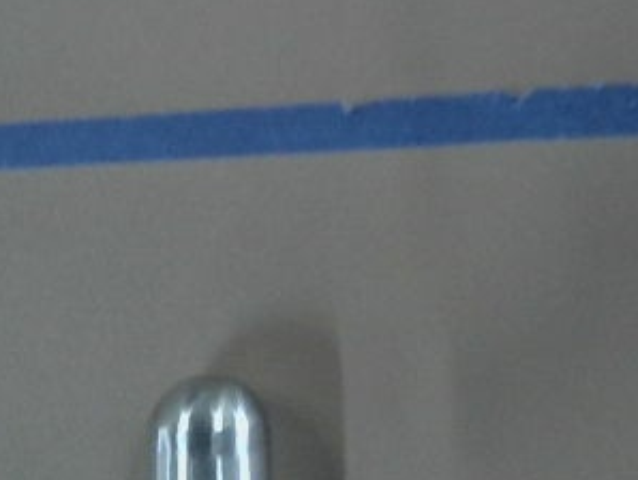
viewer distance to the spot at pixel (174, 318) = 208 mm
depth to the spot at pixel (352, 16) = 206 mm
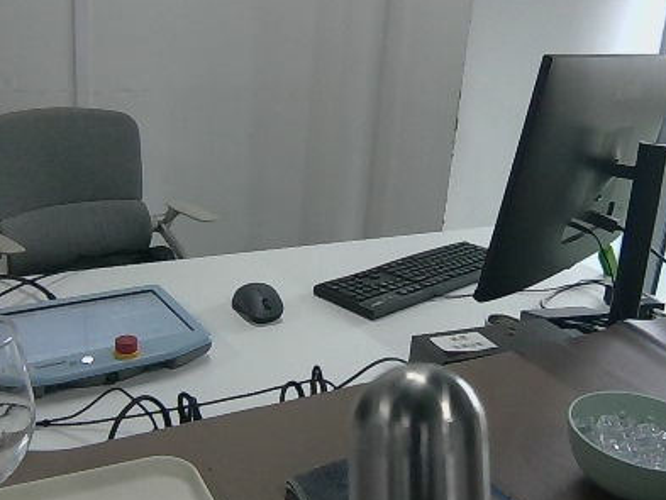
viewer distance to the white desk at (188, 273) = 1393 mm
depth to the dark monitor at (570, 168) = 1027 mm
